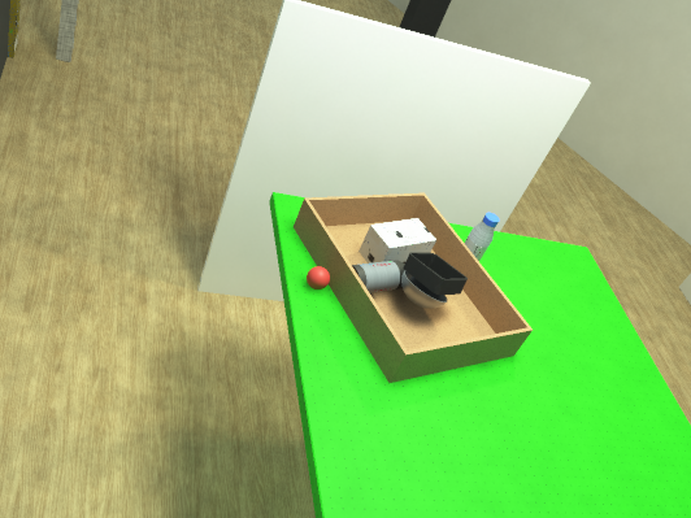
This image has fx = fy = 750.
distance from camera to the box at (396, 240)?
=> Its depth is about 145 centimetres.
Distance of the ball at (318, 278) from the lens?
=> Roughly 135 centimetres from the viewpoint.
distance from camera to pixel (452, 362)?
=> Depth: 133 centimetres.
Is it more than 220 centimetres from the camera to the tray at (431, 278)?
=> no
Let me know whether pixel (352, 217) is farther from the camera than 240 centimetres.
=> no
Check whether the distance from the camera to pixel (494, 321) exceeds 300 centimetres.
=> no
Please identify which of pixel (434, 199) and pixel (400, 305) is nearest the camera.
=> I'd say pixel (400, 305).
